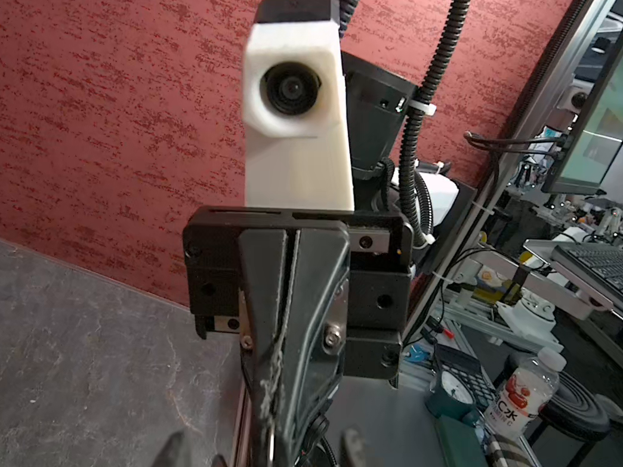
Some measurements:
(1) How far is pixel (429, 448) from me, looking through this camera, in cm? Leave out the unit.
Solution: 73.8
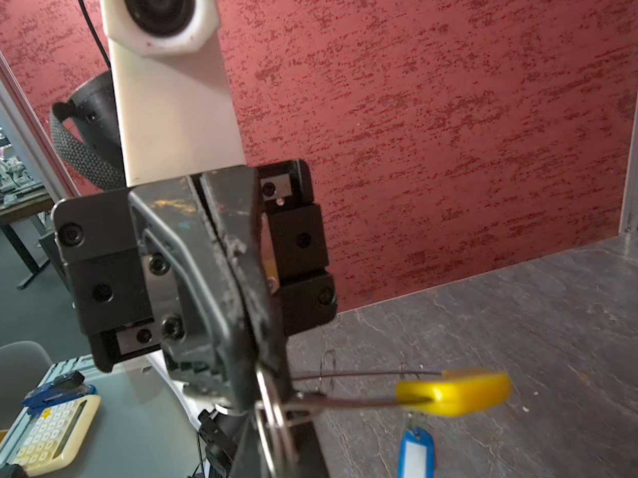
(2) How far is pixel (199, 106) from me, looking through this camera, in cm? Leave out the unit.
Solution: 12.5
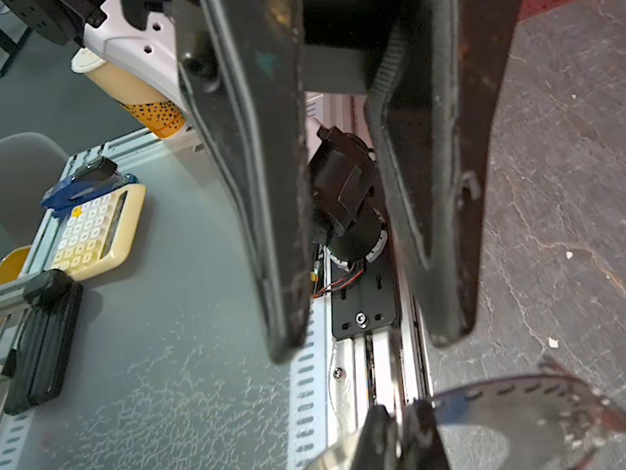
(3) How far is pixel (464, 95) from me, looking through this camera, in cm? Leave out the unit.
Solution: 8.7
